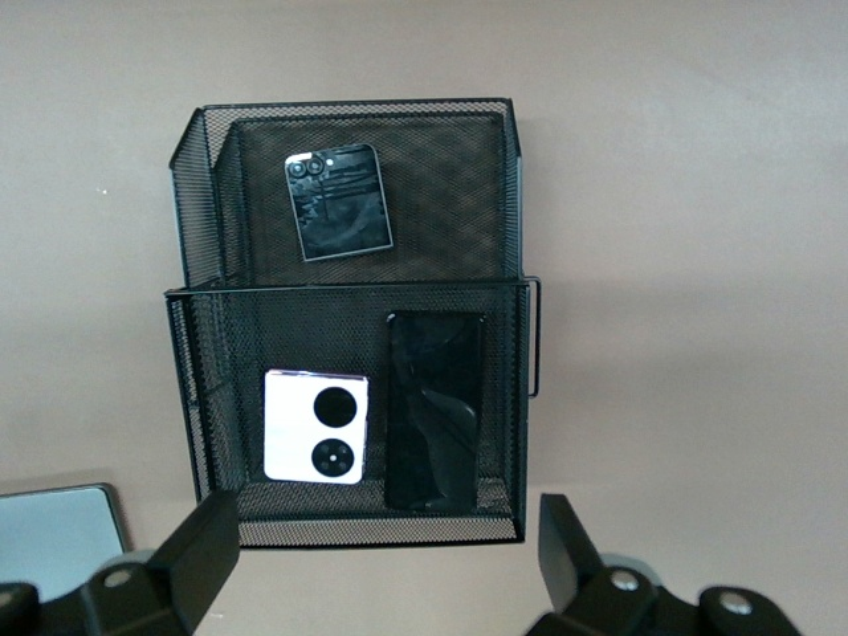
The remaining forward travel before the fingers are even with the phone at 337,192 is 25.4 centimeters.
Centering the tool tip on the phone at 337,192 calls for a sideways translation of 5.7 centimeters to the left.
To line the gripper up with the phone at 337,192 in its own frame, it must move 13.1 centimeters up.
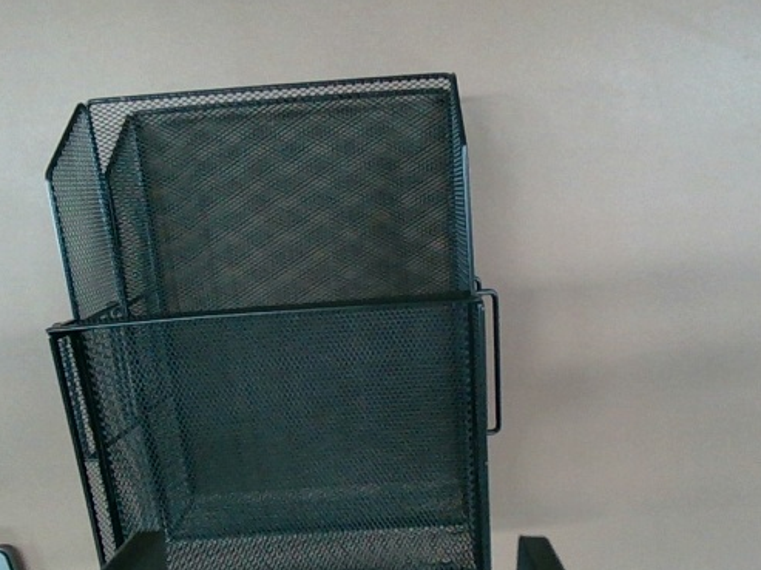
The remaining forward travel before the fingers are even with the basket at 270,349 is 33.3 centimeters.
Centering the tool tip on the basket at 270,349 calls for a sideways translation of 8.1 centimeters to the left.
To line the gripper up with the basket at 270,349 in its own frame, it must move 0.8 centimeters up.
